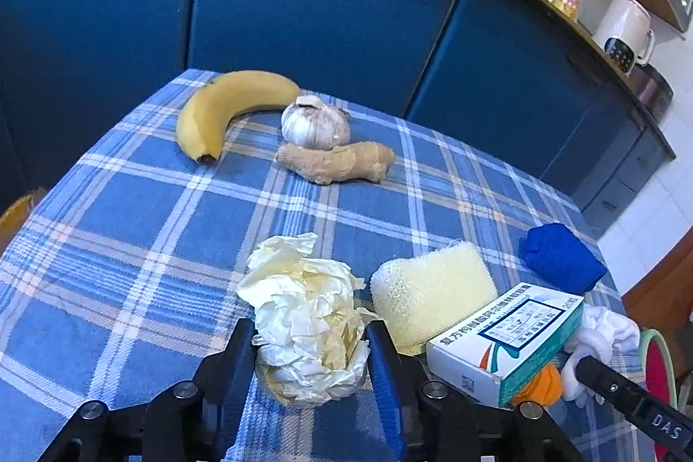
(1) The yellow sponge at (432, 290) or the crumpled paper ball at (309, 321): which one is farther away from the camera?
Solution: the yellow sponge
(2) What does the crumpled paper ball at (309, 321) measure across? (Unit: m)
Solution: 0.038 metres
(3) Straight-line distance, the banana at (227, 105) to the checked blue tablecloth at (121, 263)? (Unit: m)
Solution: 0.147 metres
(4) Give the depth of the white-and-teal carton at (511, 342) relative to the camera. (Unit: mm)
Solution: 127 millimetres
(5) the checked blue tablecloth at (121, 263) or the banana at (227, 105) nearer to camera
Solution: the checked blue tablecloth
